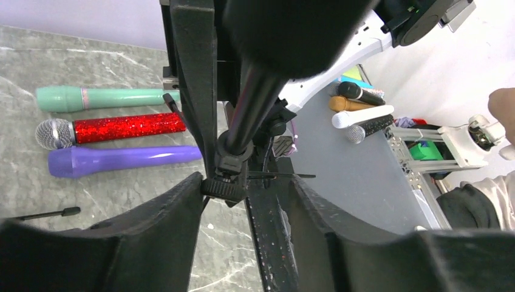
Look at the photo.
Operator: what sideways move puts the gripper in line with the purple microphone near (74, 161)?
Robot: Left: 264 mm
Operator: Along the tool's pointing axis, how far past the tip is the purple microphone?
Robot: Around 142 mm
